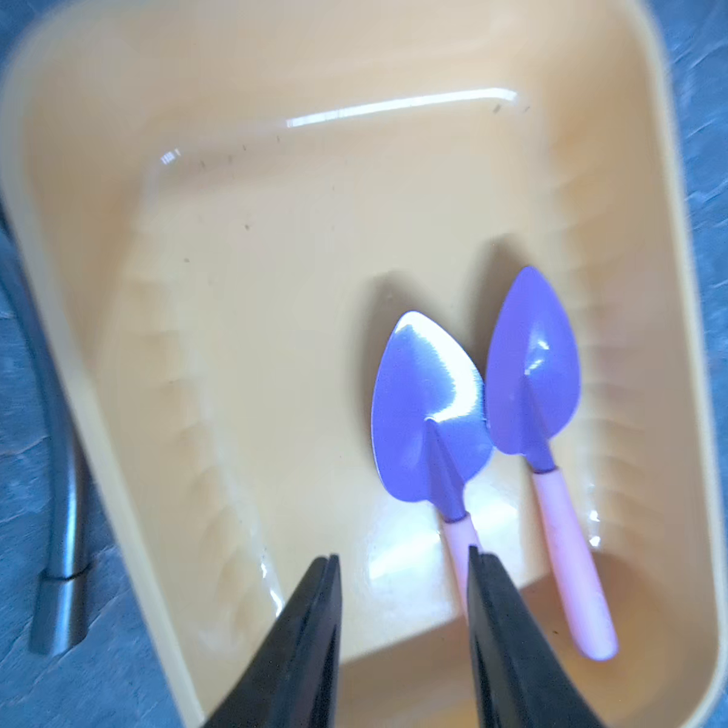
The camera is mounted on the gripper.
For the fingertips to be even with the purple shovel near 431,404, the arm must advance 5.0 inches.
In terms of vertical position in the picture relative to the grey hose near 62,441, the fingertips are further down.
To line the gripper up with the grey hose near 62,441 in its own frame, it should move 6.1 inches to the left and 1.2 inches down.
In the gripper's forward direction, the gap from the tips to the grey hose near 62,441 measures 3.4 inches.
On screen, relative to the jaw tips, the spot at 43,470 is higher.
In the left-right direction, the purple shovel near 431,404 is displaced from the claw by 0.7 inches to the right.
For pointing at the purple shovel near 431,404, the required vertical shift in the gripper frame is down.
